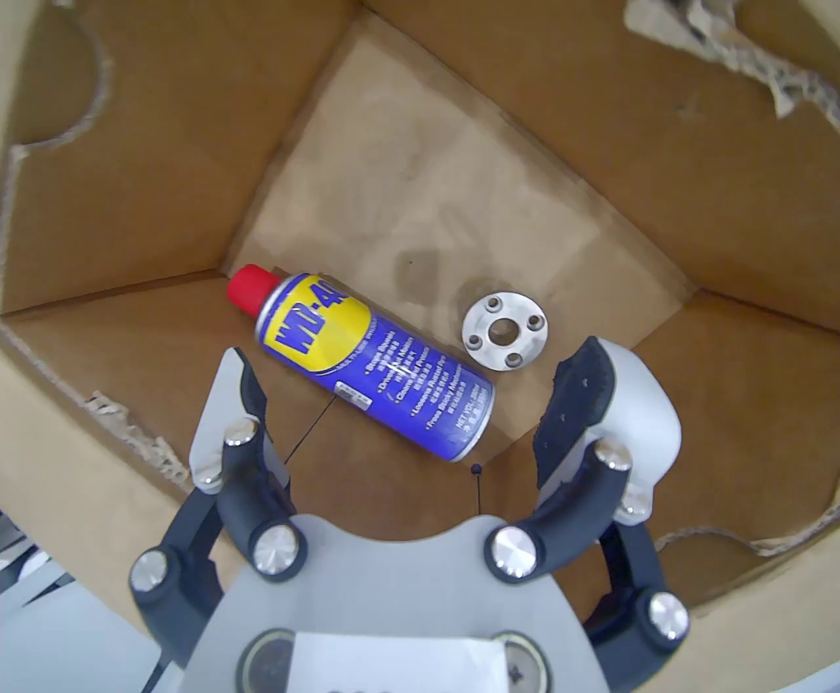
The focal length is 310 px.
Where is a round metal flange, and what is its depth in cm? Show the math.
Position in the image: (506, 328)
Edges: (462, 331), (547, 331)
Span in pixels = 547 − 462 = 85 px
Physical span ≈ 5.7 cm
Distance from the camera = focal length × physical span / span in pixels = 310 × 5.7 / 85 = 20.8 cm
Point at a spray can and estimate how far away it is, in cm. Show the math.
Position in the image: (310, 325)
Edges: (233, 277), (483, 430)
Span in pixels = √((483 − 233)² + (430 − 277)²) = 293 px
Physical span ≈ 19.4 cm
Distance from the camera = focal length × physical span / span in pixels = 310 × 19.4 / 293 = 20.5 cm
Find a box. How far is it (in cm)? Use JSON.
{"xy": [433, 155], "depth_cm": 20.6}
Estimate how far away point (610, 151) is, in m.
0.139
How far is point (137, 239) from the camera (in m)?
0.170
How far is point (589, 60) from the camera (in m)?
0.098
